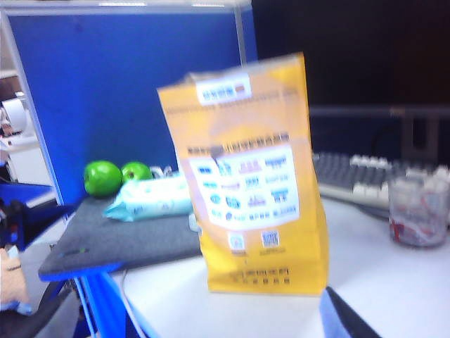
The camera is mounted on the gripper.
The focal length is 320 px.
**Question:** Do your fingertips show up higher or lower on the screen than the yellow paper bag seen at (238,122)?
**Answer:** lower

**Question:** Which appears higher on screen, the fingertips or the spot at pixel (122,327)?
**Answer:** the fingertips

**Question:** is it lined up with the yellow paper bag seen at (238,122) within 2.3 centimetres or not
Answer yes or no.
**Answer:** no

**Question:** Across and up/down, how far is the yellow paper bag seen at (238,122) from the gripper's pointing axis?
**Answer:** right 1.3 centimetres and down 4.8 centimetres

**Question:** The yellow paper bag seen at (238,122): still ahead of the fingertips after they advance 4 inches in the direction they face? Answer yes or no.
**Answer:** yes

